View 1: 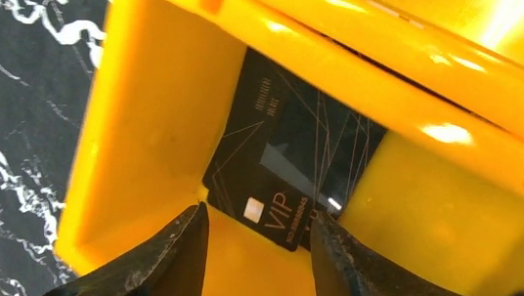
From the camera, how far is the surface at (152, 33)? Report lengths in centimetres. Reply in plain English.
About 13.6 cm from the camera.

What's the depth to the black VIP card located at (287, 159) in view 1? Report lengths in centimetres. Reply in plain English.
Around 19.4 cm.

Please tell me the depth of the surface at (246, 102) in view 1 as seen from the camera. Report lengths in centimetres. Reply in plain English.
The camera is 19.8 cm from the surface at (246, 102) in view 1.

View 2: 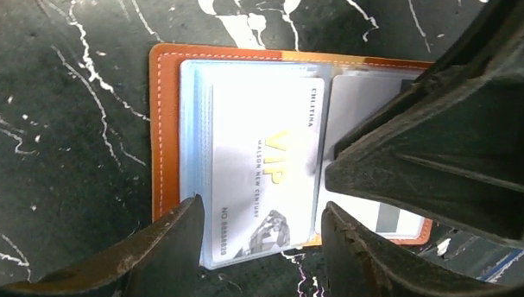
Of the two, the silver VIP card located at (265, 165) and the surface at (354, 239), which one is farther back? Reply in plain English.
The silver VIP card located at (265, 165) is the more distant one.

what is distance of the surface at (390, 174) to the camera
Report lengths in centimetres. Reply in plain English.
The camera is 15.4 cm from the surface at (390, 174).

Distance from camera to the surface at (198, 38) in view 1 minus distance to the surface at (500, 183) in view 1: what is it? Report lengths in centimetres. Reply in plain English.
6.9 cm behind.

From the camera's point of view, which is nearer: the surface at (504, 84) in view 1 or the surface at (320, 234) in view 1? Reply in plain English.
That's the surface at (504, 84) in view 1.

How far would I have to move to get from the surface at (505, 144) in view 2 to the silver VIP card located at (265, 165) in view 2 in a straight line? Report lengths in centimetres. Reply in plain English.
Approximately 9.6 cm.

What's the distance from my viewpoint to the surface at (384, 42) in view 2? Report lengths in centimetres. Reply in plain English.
Looks like 19.2 cm.

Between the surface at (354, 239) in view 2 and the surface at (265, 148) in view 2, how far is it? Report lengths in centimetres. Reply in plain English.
Best guess: 8.1 cm.

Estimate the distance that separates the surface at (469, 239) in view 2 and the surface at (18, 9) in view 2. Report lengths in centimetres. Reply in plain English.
Around 30.3 cm.

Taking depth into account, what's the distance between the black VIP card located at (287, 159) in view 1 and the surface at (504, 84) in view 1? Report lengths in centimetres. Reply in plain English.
It's about 11.9 cm.

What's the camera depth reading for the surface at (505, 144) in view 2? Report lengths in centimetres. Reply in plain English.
Approximately 12.9 cm.

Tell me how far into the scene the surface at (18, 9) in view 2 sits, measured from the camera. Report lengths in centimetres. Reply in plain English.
Looks like 13.1 cm.

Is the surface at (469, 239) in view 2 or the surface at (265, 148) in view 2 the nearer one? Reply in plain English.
The surface at (265, 148) in view 2 is nearer.

